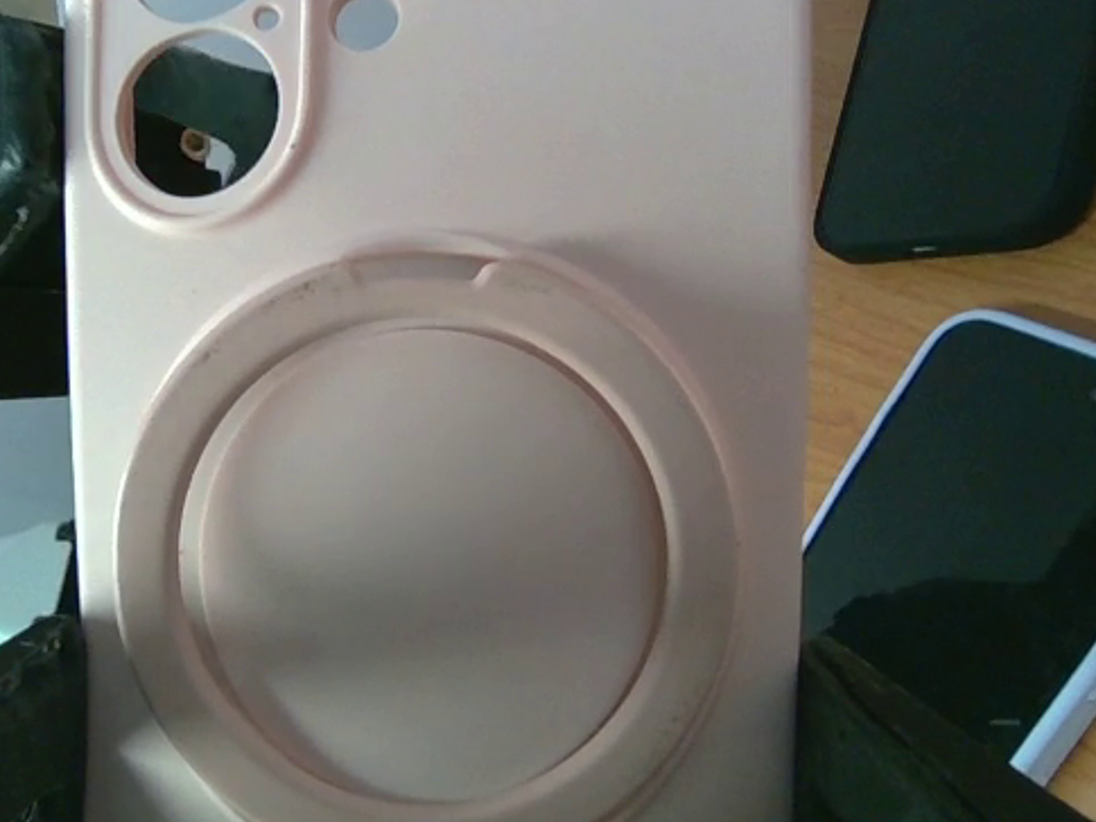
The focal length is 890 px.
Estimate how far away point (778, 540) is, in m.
0.084
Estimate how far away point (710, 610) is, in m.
0.081
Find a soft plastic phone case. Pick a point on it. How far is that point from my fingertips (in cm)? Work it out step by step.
Where the fingertips would meet: pixel (439, 662), depth ≈ 9.6 cm
Soft plastic phone case: pixel (439, 398), depth ≈ 8.5 cm
Ahead = object depth − fingertip depth = 8.5 − 9.6 = -1.1 cm
Right of the fingertips ≈ 0.0 cm
Down from the fingertips ≈ -2.9 cm
Total distance = √(ahead² + right² + down²) = √((-1.1)² + 0.0² + (-2.9)²) = 3.1 cm
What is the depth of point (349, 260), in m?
0.086
